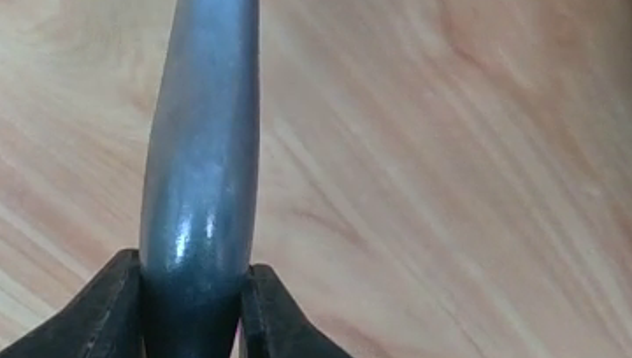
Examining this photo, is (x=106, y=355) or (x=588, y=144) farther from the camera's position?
(x=588, y=144)

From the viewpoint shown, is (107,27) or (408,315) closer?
(107,27)

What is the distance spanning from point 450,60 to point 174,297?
134 mm

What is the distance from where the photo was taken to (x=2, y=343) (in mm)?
231

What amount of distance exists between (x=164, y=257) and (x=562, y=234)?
0.181 meters

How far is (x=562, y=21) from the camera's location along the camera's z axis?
9.21 inches

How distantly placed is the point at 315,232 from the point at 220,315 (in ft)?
0.386

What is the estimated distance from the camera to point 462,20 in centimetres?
22.5

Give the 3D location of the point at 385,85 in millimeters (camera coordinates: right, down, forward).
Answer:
(20, -28, 227)

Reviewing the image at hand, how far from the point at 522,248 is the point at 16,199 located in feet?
0.550

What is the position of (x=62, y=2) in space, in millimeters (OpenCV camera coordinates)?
(-67, -47, 192)

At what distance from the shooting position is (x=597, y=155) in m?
0.258

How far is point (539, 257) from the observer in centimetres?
27.1

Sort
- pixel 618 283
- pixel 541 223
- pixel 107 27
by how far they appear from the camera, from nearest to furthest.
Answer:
pixel 107 27 < pixel 541 223 < pixel 618 283

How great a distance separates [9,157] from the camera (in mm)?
206

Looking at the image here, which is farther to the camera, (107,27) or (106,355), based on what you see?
(107,27)

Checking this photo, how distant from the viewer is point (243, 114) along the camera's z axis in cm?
13.1

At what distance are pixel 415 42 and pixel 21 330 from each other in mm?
150

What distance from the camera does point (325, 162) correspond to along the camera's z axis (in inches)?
9.19

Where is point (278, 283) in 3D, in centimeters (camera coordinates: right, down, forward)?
(-0.7, 1.8, 12.7)

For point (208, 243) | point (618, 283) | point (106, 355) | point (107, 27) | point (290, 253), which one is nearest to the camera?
point (106, 355)

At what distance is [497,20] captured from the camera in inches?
8.97

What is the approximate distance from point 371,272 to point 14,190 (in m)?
0.118
